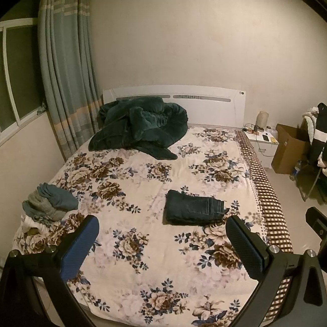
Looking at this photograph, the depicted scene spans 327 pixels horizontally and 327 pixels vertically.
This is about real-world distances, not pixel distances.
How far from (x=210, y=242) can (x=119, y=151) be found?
1126mm

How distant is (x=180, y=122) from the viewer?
1784 mm

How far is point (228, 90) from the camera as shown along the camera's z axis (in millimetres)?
1702

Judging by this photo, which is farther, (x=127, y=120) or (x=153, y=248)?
(x=127, y=120)

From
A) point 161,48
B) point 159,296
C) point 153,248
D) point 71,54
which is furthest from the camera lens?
point 161,48

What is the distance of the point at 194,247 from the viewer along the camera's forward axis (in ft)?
2.29

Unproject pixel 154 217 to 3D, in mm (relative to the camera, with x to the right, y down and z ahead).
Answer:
(-51, 312, 862)

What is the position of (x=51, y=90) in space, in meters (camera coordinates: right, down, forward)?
(-1.102, -0.737, 1.105)

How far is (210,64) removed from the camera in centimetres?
158.2

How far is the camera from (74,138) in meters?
1.62

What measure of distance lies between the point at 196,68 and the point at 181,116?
682mm

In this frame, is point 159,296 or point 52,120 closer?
point 159,296

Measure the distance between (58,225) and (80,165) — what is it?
2.061ft

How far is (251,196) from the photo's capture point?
0.92 m

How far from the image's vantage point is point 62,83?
1.24 meters

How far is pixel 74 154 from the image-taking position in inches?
56.27

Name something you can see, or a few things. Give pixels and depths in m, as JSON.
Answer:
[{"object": "dark green blanket", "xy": [140, 126], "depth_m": 1.387}, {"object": "floral bedspread", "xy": [135, 252], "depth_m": 0.690}]

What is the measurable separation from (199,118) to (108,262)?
1.90m
